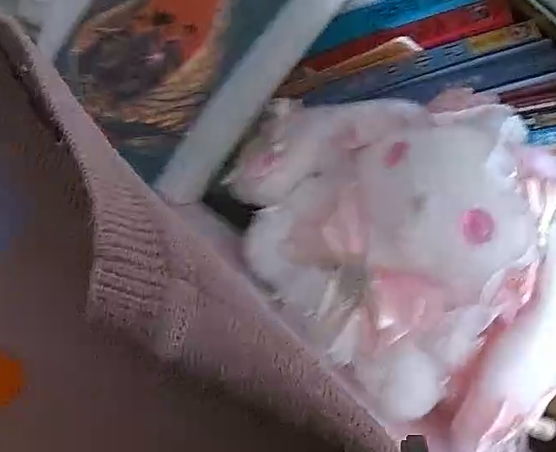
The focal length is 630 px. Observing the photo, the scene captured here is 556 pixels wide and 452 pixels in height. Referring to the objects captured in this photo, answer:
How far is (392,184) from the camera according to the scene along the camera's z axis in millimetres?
341

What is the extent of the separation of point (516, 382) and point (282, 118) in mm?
228

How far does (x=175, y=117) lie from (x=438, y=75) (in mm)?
197

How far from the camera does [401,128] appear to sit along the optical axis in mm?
354

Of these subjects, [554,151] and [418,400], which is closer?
[418,400]

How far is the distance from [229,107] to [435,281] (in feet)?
0.564

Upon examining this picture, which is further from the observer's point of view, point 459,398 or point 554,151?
point 554,151

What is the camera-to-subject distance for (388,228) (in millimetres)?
338

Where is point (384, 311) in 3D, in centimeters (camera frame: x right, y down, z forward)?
(5.7, 4.5, 33.4)

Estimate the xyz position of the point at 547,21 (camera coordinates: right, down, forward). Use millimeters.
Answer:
(188, -153, 411)

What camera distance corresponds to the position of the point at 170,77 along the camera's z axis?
407 mm

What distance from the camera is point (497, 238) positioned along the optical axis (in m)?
0.315

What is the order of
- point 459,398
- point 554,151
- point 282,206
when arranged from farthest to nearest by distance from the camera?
point 554,151
point 282,206
point 459,398

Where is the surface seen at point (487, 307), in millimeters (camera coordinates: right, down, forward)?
(109, 42, 316)

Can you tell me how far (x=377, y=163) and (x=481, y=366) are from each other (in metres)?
0.127

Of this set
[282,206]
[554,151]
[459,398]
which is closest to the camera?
[459,398]

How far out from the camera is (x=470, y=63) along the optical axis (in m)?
0.450

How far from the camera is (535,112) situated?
42.9 cm

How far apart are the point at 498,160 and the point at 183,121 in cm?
19.5

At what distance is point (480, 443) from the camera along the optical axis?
0.321m

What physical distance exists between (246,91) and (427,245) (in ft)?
0.521

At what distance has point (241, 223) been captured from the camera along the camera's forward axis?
0.428 m
